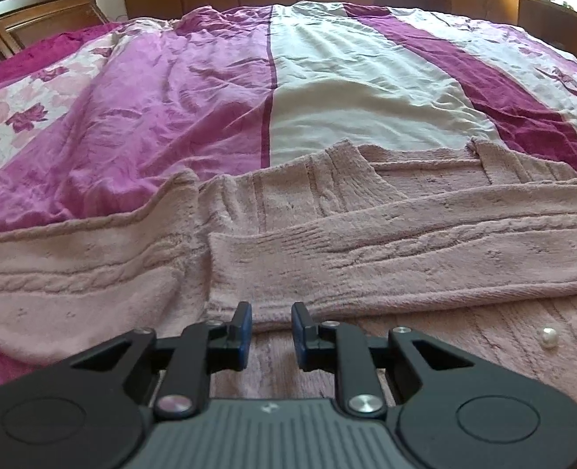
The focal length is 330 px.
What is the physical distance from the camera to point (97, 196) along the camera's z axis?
9.95 inches

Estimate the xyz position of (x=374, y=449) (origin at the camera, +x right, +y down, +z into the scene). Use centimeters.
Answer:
(1.6, 3.8, 4.7)

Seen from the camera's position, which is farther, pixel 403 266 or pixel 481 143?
pixel 481 143

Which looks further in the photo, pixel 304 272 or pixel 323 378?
pixel 304 272

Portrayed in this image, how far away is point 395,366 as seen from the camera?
8.2cm

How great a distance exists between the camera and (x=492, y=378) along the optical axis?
0.200 feet

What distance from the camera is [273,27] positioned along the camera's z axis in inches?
31.77

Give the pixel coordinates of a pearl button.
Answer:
(546, 336)

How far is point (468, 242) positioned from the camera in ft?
0.673

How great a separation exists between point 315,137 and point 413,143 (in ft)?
0.355

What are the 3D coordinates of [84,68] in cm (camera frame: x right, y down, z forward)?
(-50.6, -41.7, 62.1)

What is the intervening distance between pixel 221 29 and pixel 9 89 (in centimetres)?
66.6

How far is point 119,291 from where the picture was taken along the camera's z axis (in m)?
0.189

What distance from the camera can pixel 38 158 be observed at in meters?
0.346

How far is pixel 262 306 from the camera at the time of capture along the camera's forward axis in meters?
0.185

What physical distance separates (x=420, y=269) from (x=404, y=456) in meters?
0.160

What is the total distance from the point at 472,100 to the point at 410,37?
0.424 metres
